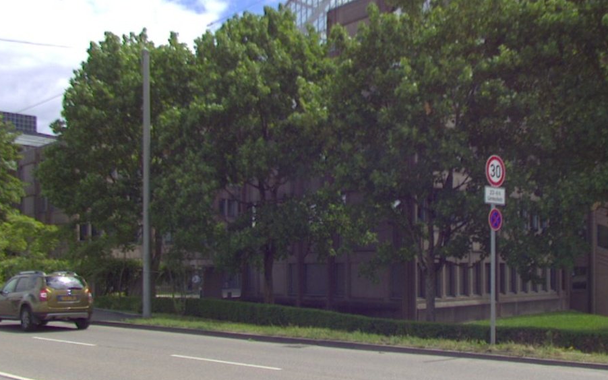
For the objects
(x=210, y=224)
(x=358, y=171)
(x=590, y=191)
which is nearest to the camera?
(x=590, y=191)

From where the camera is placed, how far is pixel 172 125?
25404 millimetres

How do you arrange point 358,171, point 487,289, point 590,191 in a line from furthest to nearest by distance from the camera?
point 487,289 > point 358,171 > point 590,191

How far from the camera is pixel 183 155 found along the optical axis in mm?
27190

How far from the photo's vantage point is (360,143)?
2419cm

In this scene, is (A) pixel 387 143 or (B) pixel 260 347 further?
(A) pixel 387 143

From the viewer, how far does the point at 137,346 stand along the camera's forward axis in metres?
14.9

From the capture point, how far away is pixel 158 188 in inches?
1090

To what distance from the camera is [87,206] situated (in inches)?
1118

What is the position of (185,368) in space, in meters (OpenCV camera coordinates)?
(-1.92, 2.81, 10.82)

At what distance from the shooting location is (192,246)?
2682 cm

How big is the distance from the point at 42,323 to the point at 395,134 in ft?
40.2

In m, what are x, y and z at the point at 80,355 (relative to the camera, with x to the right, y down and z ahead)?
(-4.32, 3.13, 13.12)

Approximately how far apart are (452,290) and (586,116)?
1656 centimetres

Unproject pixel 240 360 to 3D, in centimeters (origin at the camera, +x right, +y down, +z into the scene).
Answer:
(-116, 304, 1221)

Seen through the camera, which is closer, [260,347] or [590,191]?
[260,347]

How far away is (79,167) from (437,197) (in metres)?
16.6

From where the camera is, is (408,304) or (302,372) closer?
(302,372)

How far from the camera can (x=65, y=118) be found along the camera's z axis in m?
30.3

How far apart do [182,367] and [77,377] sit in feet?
5.56

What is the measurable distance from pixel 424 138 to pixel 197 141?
993 centimetres

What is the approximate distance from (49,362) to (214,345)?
4435 millimetres

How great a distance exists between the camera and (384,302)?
3198cm
